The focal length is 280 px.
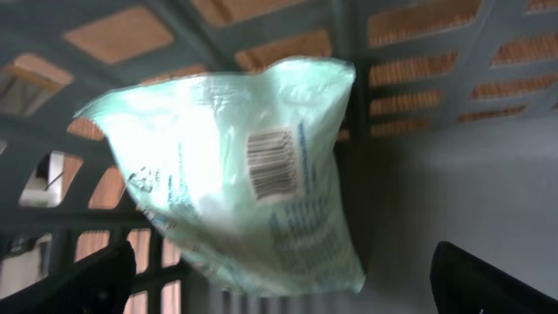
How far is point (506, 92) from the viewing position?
106mm

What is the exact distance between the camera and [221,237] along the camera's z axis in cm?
10.4

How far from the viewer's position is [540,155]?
133 millimetres

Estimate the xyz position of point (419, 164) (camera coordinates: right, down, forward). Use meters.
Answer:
(0.073, 0.003, 0.147)

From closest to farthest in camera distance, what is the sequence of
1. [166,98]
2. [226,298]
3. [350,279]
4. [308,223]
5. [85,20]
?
[85,20] < [166,98] < [308,223] < [350,279] < [226,298]

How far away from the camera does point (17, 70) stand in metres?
0.073

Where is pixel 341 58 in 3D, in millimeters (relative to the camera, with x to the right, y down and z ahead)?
(18, -29, 83)

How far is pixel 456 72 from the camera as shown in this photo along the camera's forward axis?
92 millimetres

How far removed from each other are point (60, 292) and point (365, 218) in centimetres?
13.0

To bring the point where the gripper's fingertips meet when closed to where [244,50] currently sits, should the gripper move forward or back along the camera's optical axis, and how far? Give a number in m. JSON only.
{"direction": "back", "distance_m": 0.017}

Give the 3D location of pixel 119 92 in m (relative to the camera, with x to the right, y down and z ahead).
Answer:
(-0.049, -0.020, 0.086)

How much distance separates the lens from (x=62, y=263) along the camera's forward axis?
4.13 inches

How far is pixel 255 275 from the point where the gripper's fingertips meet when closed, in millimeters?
34

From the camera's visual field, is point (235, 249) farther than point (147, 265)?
No

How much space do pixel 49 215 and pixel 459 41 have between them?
0.473 feet

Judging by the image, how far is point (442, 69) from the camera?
0.294 ft

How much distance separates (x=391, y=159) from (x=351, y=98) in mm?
60

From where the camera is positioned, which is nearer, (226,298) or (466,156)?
(466,156)

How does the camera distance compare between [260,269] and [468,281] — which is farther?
[260,269]

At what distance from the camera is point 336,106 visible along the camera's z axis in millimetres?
82

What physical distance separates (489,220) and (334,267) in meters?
0.079

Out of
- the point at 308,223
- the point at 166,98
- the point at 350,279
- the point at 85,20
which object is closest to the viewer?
the point at 85,20

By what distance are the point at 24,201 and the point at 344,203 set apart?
0.137 meters

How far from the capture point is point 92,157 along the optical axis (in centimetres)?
10.4

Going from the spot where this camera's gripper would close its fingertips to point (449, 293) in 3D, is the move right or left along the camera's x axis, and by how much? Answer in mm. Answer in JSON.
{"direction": "right", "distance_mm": 49}

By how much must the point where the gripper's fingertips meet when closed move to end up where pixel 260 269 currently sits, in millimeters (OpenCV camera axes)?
(-7, 13, 24)

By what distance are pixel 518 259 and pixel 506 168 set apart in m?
0.042
